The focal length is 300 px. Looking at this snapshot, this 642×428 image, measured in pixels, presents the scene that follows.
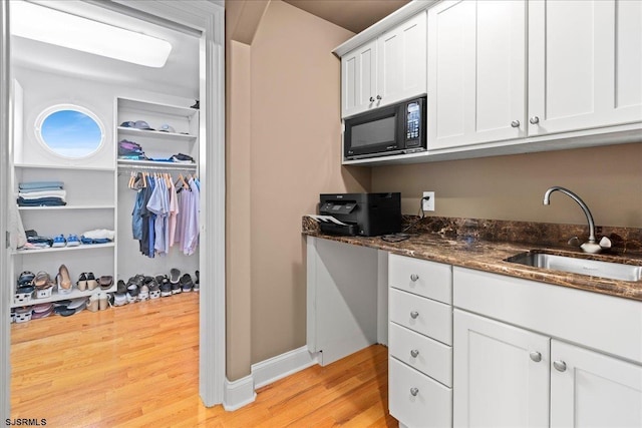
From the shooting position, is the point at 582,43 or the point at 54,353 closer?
the point at 582,43

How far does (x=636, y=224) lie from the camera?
4.25ft

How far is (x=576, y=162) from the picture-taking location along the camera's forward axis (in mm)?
1451

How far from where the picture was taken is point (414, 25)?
172 centimetres

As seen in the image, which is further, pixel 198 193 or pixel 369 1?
pixel 198 193

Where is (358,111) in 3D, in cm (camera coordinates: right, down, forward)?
(26, -71, 210)

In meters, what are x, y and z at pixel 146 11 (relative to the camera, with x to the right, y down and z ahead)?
(-0.83, -0.97, 1.45)

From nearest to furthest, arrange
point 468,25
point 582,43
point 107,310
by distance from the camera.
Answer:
point 582,43, point 468,25, point 107,310

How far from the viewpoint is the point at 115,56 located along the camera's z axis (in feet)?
8.25

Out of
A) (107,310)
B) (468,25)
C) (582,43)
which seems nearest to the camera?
(582,43)

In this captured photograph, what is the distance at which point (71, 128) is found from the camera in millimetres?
3178

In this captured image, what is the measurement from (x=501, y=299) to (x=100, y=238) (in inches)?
146

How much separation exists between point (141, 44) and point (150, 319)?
2390 mm

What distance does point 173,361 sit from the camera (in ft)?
7.06

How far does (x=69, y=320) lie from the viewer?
2875mm

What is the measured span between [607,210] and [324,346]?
172cm

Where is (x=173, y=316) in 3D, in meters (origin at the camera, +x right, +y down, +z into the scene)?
(-1.44, 1.00, 2.96)

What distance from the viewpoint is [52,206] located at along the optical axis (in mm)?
2959

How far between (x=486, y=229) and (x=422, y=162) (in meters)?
0.60

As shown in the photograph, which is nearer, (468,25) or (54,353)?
(468,25)

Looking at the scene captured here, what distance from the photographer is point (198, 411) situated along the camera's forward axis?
1.64 m

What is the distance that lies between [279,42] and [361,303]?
6.20 feet

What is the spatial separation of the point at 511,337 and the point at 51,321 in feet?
12.1
